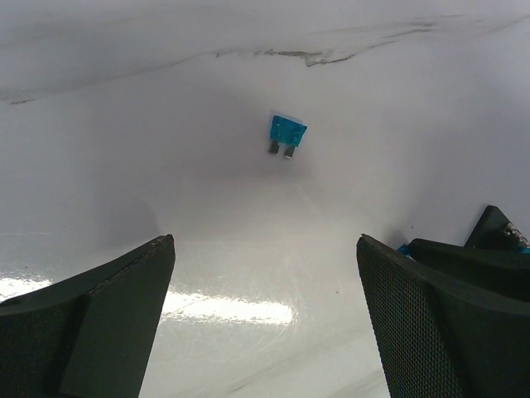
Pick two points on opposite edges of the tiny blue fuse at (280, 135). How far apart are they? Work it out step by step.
Real size: about 1.7 cm
Edges: (270, 132), (299, 143)
Size in pixels = sqrt((299 - 270)^2 + (143 - 132)^2) = 31 px
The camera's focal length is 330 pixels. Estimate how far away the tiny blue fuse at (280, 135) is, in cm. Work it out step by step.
Depth = focal length * real size / size in pixels = 330 * 1.7 / 31 = 18.1 cm
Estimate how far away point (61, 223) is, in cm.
14.1
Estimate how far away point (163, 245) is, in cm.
13.7
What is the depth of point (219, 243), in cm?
17.2
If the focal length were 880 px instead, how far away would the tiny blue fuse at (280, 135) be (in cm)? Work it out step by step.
Depth = focal length * real size / size in pixels = 880 * 1.7 / 31 = 48.3 cm
